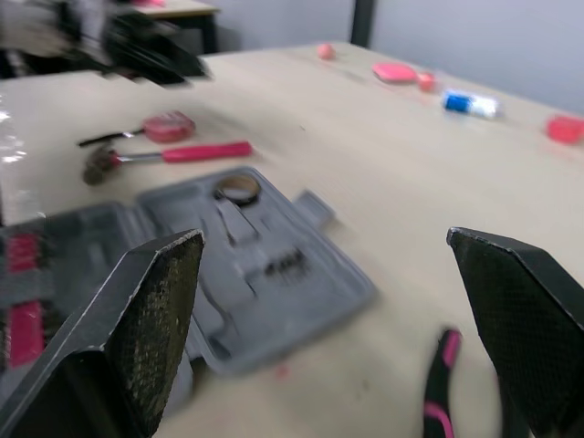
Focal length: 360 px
Q: How far away does the pink tape measure at [170, 127] sit from the point where this was shot in inches? No need to be exact.
A: approx. 17 in
Q: Given the spot at pixel [346, 349] and the spot at pixel [238, 219], return the one farther from the camera.
A: the spot at pixel [238, 219]
Q: Which is closer to where the photo was taken from, the spot at pixel [305, 234] or the spot at pixel [16, 19]?
A: the spot at pixel [305, 234]
Q: Distance from the pink tape measure at [170, 127] to the spot at pixel [346, 349] in inches? No need to be exact.
A: approx. 13 in
